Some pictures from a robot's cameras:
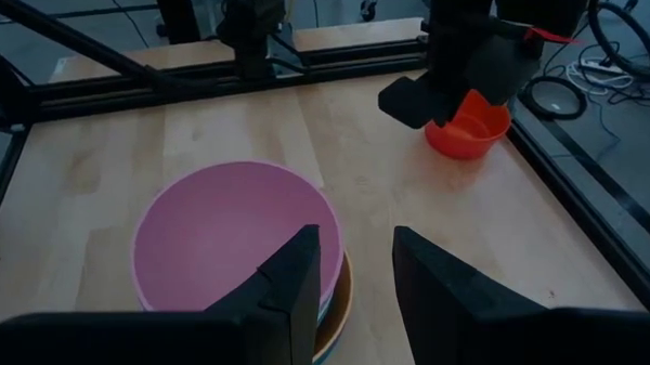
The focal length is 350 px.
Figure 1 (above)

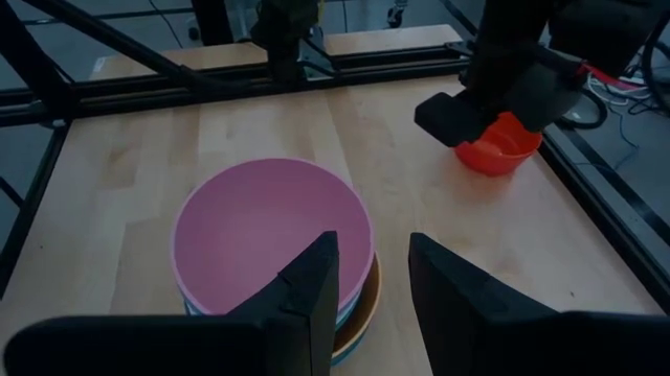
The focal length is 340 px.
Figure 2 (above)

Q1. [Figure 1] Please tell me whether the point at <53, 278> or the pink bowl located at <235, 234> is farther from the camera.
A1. point at <53, 278>

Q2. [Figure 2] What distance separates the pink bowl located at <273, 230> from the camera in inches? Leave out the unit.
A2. 12.5

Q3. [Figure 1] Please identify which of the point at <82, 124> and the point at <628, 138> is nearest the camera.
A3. point at <82, 124>

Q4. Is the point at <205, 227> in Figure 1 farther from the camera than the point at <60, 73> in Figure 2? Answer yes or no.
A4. No

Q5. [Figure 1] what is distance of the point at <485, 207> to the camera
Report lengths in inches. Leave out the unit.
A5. 18.4

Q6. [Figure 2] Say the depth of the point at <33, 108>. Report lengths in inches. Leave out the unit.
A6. 21.4

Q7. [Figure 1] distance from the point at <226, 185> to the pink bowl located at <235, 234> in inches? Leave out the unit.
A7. 1.8

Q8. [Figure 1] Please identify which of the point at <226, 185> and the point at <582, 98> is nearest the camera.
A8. point at <226, 185>

